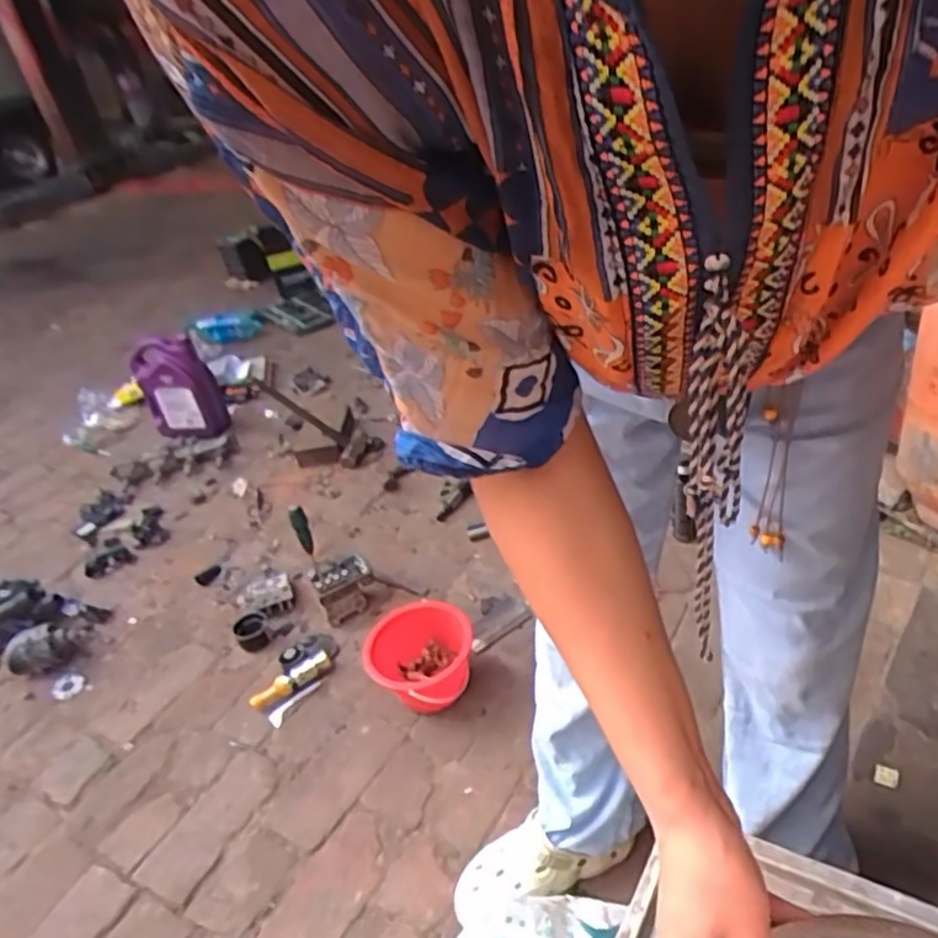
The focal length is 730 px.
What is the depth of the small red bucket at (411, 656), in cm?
130.9
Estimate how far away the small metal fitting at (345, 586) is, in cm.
152.4
